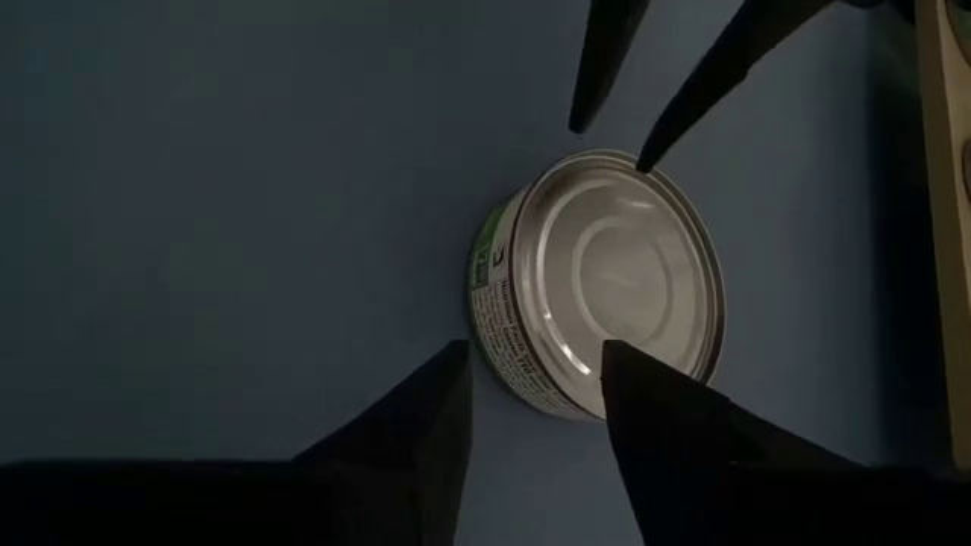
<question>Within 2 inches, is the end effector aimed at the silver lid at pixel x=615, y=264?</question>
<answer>Yes</answer>
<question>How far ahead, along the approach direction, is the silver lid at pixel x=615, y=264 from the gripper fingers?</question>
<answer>Approximately 1.7 inches</answer>
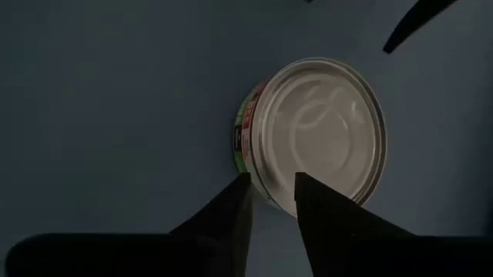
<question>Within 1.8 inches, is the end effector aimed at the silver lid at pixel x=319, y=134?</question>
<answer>Yes</answer>
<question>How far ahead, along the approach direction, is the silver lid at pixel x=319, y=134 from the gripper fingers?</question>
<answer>Approximately 1.1 inches</answer>
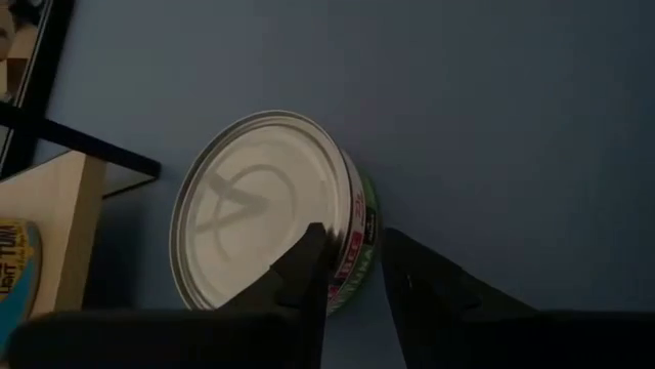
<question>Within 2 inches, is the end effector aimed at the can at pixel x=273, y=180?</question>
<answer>Yes</answer>
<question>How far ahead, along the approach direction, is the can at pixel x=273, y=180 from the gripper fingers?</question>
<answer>Approximately 0.9 inches</answer>
